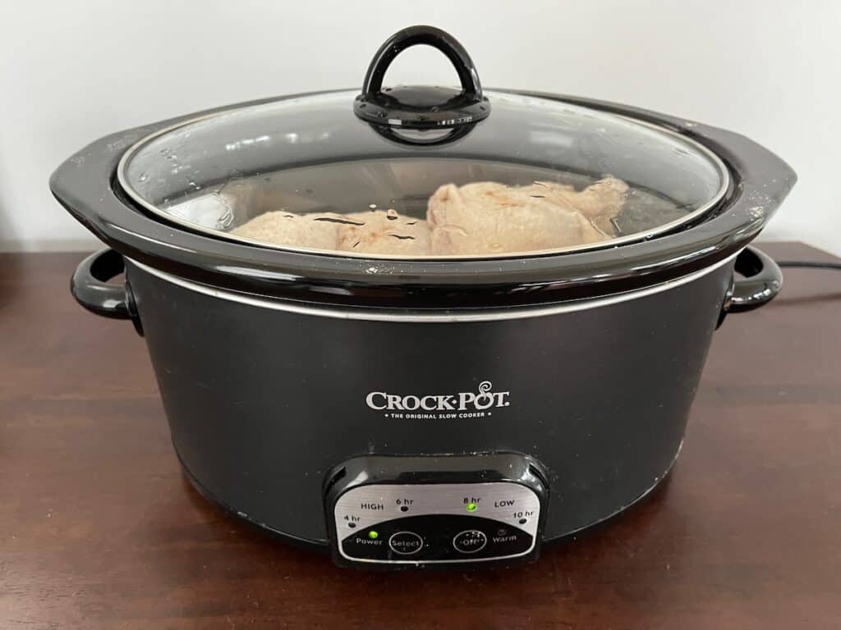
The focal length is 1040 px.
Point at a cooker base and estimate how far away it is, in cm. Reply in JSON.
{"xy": [324, 546], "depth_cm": 54.3}
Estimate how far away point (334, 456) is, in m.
0.501
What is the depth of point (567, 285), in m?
0.443
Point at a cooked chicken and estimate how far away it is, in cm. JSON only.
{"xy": [457, 221], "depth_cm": 53.3}
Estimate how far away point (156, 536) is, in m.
0.573
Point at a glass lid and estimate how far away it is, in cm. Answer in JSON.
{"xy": [425, 170], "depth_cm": 56.5}
